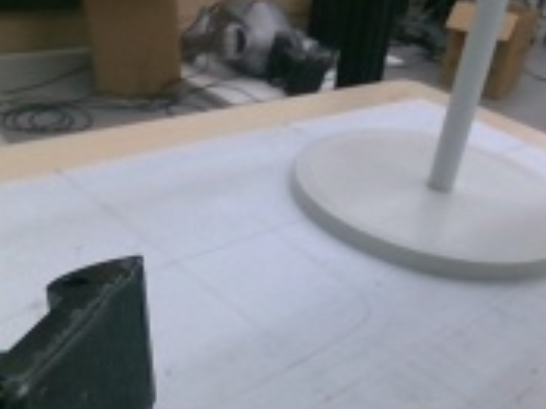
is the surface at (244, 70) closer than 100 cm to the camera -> Nope.
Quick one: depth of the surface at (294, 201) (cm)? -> 45.9 cm.
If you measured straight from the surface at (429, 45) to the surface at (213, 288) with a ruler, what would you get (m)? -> 3.505 m.
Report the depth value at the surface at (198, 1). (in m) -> 3.182 m.
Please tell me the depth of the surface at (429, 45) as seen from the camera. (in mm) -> 3637 mm.
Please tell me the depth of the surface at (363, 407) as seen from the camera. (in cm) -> 29.0 cm.
